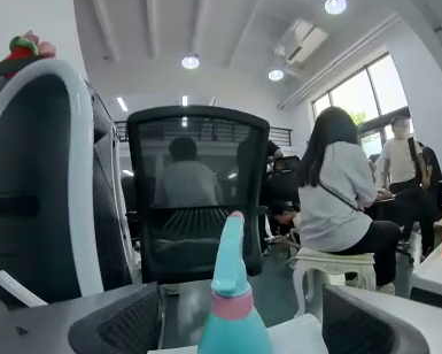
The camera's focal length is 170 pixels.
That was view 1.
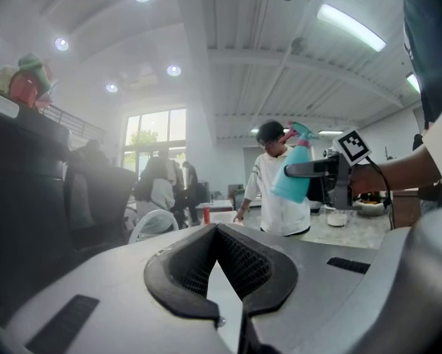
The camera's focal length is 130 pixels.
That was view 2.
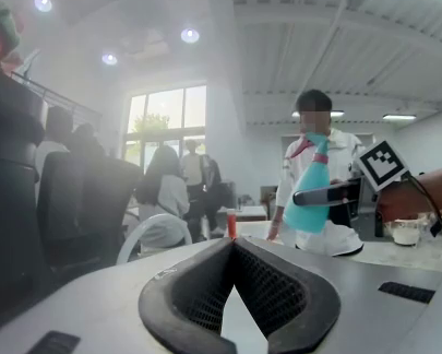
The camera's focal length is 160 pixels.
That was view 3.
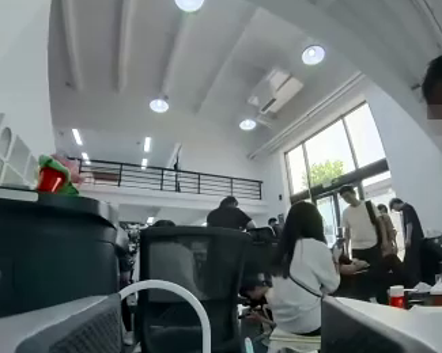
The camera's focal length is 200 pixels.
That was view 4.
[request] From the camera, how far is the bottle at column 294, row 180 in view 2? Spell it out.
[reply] Ten inches
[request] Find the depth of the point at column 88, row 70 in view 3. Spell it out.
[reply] One hundred seventy-four inches
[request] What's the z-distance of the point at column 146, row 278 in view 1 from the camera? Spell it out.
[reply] Twenty inches
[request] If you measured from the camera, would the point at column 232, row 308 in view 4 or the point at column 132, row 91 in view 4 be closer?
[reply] The point at column 232, row 308 in view 4
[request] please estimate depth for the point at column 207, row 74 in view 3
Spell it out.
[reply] Two hundred four inches
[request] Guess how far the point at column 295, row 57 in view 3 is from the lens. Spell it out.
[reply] Seventy-four inches
